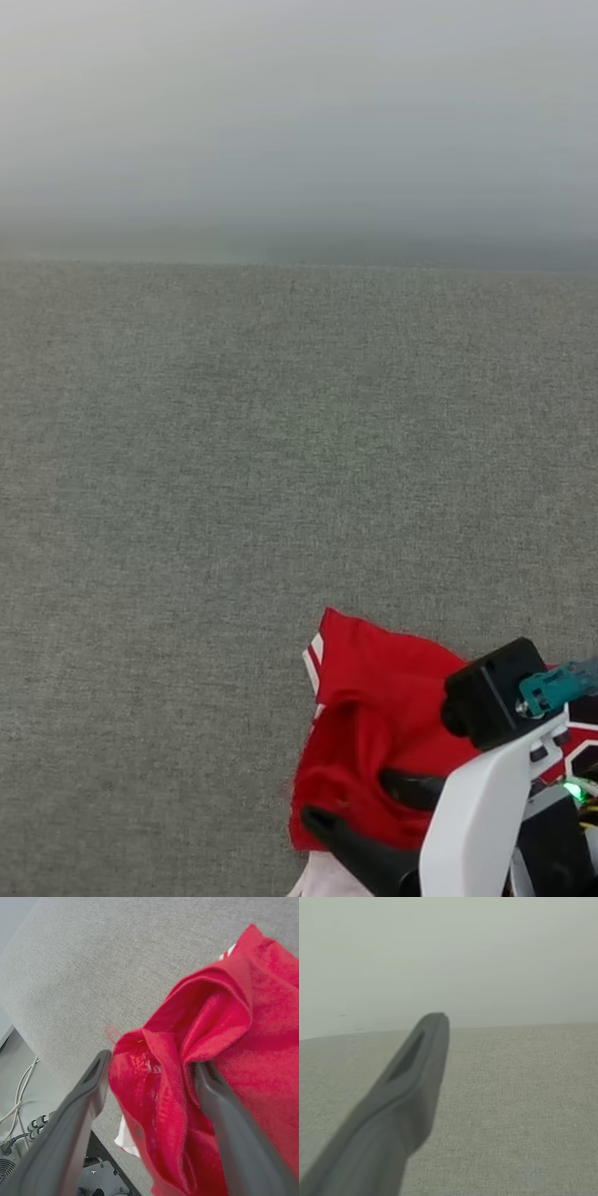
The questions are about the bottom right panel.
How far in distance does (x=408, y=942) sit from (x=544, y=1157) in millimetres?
479

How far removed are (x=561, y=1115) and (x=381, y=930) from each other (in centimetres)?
47.0

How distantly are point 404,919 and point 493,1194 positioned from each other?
0.497 m

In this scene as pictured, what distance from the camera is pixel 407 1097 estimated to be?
0.083 m

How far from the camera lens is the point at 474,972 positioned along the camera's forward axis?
694mm

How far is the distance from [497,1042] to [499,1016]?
0.818 ft

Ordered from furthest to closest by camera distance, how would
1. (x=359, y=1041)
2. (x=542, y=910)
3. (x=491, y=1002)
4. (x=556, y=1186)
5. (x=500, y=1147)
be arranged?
1. (x=491, y=1002)
2. (x=542, y=910)
3. (x=359, y=1041)
4. (x=500, y=1147)
5. (x=556, y=1186)

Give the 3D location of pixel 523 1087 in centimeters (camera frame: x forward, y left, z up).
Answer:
(38.8, -7.1, -3.9)

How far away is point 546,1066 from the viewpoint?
0.414m

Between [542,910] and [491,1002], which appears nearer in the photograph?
[542,910]

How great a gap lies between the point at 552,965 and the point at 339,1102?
40.5cm

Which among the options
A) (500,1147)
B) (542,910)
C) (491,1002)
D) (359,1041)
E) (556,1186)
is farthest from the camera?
(491,1002)

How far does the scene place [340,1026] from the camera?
2.635 ft

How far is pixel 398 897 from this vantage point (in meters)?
0.654

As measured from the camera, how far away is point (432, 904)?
0.649 meters

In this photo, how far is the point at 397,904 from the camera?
0.660m

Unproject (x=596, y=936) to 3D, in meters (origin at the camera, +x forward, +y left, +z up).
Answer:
(0.620, -0.237, 0.177)

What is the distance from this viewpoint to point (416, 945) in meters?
0.691

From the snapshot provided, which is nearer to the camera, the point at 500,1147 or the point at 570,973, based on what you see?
the point at 500,1147

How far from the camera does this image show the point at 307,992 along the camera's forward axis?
778 millimetres

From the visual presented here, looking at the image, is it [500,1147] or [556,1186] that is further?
[500,1147]

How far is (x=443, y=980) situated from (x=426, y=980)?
3.0 centimetres

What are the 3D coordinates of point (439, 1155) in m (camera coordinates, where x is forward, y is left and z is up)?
(0.330, 0.004, -0.081)
